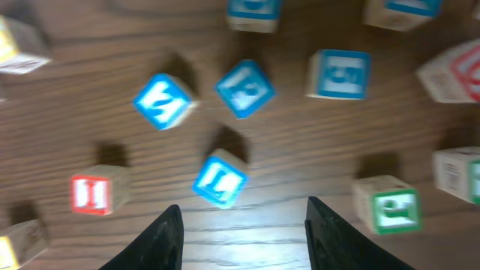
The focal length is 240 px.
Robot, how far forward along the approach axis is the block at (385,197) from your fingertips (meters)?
0.061 m

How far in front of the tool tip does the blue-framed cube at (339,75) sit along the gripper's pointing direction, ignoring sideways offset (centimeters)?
8.8 cm

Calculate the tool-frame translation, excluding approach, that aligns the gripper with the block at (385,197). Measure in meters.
0.101 m to the right, then 0.037 m down

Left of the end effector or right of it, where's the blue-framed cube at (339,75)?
right

